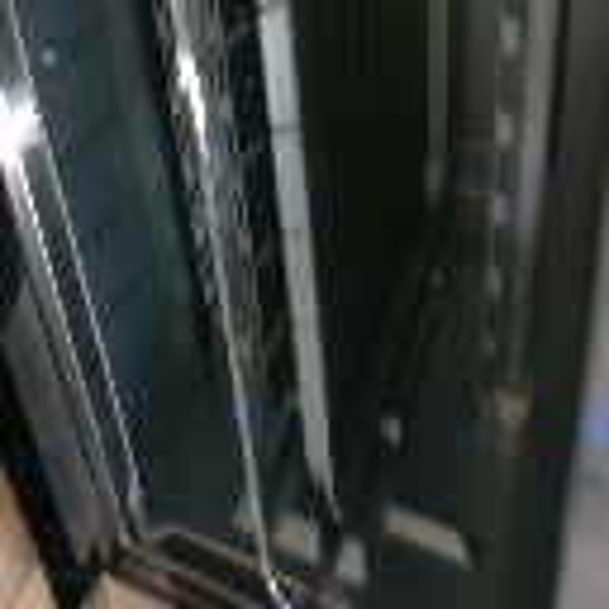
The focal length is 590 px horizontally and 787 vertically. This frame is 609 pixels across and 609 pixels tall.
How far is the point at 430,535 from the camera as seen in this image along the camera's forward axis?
0.227m

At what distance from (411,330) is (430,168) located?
0.283ft

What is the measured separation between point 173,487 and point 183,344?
0.172 feet

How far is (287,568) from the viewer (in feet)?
0.736

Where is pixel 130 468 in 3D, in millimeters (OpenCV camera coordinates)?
(-74, 53, 251)

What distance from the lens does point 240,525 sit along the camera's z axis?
24.2 cm

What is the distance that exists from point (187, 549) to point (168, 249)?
0.098 m

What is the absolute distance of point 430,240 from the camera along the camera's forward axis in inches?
13.02

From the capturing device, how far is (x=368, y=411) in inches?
10.18

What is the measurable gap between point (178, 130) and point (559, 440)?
0.191 m

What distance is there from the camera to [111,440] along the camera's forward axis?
239 mm

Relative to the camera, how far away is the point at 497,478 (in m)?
0.240

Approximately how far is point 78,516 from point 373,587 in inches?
4.54

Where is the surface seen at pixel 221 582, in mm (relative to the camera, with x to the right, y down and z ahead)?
(-33, 81, 229)

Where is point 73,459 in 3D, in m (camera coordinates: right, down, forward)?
(-0.088, 0.045, 0.226)

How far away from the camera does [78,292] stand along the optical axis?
0.710 ft

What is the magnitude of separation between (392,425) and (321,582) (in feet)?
0.210

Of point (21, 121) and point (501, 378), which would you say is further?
point (501, 378)

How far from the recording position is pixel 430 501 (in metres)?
0.236

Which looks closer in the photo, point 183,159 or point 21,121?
point 21,121
